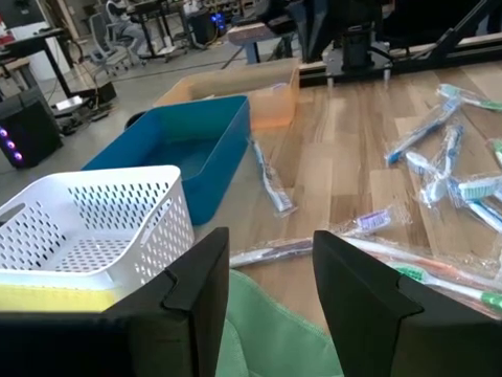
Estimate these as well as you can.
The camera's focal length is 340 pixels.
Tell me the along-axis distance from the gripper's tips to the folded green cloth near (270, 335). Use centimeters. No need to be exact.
Roughly 11cm.
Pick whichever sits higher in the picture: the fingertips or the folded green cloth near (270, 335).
The fingertips.
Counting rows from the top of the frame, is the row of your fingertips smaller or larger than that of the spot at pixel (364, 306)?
Smaller.
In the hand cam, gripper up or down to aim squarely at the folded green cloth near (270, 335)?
Down.
